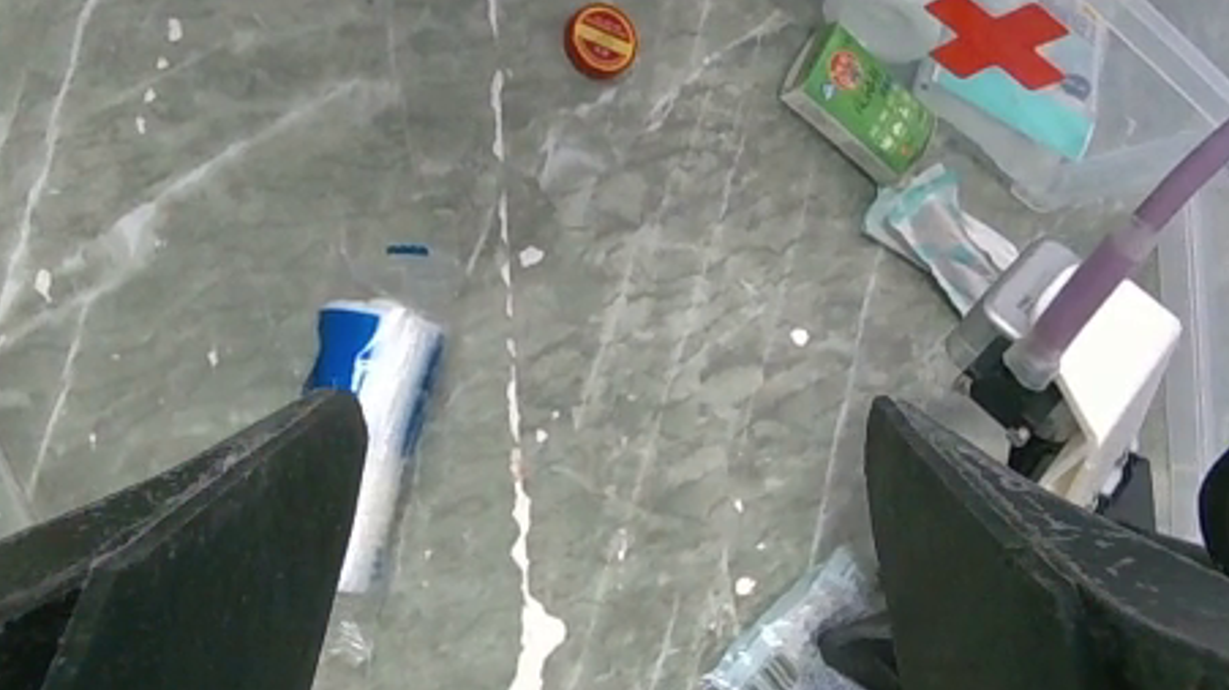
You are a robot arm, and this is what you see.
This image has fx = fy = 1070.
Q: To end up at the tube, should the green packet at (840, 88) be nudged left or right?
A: right
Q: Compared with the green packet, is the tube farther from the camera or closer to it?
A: closer
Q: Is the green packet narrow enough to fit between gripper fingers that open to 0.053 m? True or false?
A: true
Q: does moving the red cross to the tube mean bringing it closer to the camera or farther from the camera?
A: closer
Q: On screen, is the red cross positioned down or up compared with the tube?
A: up
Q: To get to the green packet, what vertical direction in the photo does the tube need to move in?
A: up
